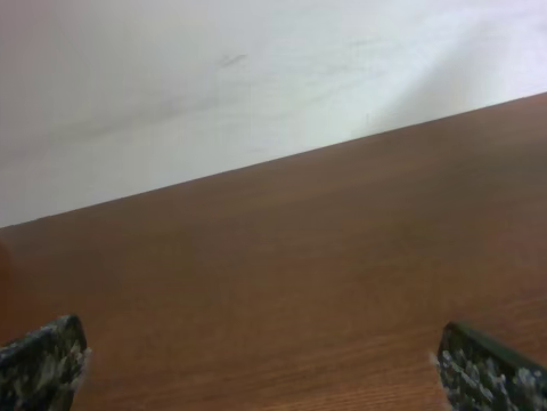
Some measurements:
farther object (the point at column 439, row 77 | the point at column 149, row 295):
point at column 439, row 77
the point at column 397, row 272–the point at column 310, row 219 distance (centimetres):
13.6
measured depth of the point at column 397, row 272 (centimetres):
33.7
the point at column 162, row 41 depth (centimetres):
53.5
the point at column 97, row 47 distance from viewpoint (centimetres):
53.6
